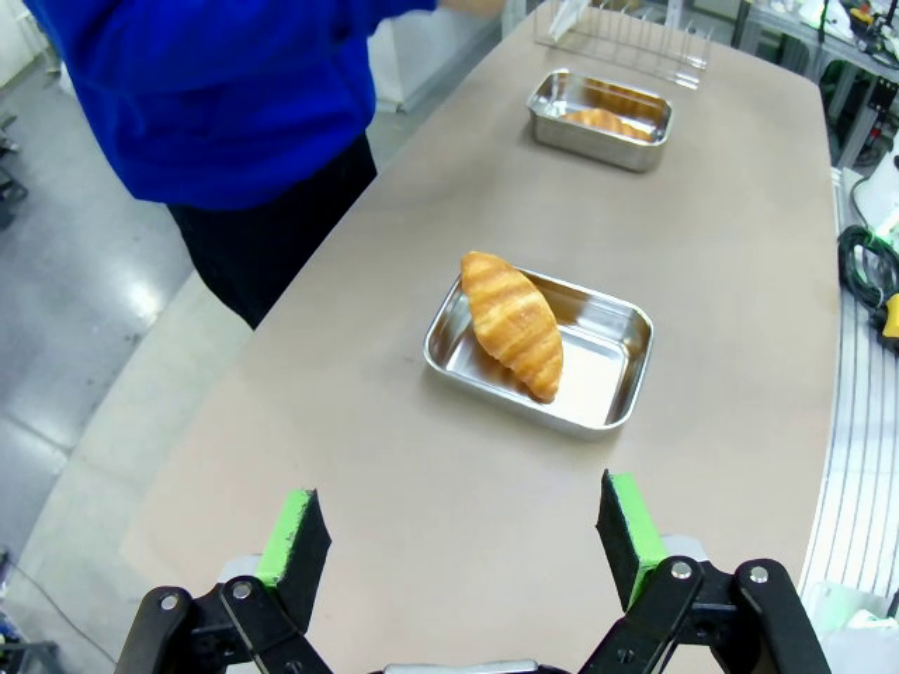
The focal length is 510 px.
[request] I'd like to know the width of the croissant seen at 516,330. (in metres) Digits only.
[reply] 0.067
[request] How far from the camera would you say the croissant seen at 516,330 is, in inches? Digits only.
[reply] 16.7
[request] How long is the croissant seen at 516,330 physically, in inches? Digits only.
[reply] 4.8
